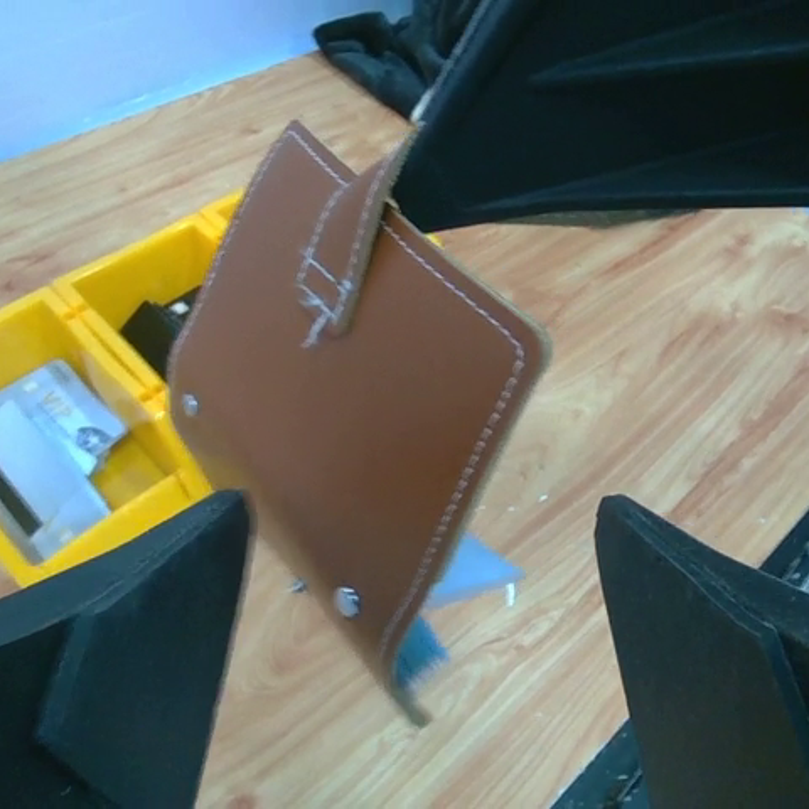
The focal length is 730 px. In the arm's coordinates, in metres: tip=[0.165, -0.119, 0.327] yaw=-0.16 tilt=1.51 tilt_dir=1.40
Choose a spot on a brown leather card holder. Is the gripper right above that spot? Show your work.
Brown leather card holder: at (366, 405)
Where the gripper would land: (413, 502)
Gap right in the picture: about -0.011 m
Gap up in the picture: about 0.011 m
Picture right, in the arm's axes = (cos(yaw), sin(yaw)) = (cos(-0.16), sin(-0.16)) = (0.987, -0.159)
Picture up, in the arm's axes = (-sin(yaw), cos(yaw)) = (0.159, 0.987)
Move = gap right * picture right + gap up * picture up = -0.011 * (0.987, -0.159) + 0.011 * (0.159, 0.987) = (-0.009, 0.013) m
Goal = tip + move = (0.165, -0.119) + (-0.009, 0.013) = (0.156, -0.106) m
Length of the move = sqrt((-0.009)^2 + 0.013^2) = 0.016 m
Lined up (within 0.02 m)? 0.016 < 0.02, so yes
